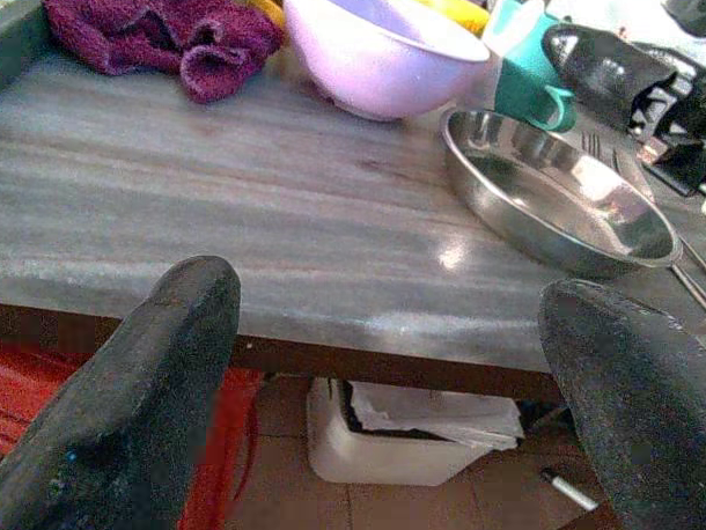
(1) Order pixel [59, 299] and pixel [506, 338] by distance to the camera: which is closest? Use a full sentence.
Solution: Looking at pixel [59, 299] and pixel [506, 338], the camera sits closer to pixel [59, 299].
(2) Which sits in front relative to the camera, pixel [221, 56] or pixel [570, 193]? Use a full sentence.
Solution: Looking at pixel [221, 56] and pixel [570, 193], the camera sits closer to pixel [221, 56].
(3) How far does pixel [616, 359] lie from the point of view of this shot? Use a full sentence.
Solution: Seen from the camera, pixel [616, 359] lies at a depth of 0.077 m.
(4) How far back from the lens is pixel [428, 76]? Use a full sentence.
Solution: Looking through the camera, pixel [428, 76] is about 0.279 m away.
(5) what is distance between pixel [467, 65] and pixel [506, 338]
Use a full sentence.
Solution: A straight line from pixel [467, 65] to pixel [506, 338] would be 0.171 m long.
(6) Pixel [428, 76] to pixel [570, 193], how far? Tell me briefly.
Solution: Straight-line distance, pixel [428, 76] to pixel [570, 193]: 0.143 m.
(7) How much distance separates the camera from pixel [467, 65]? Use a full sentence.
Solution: Pixel [467, 65] is at a depth of 0.282 m.
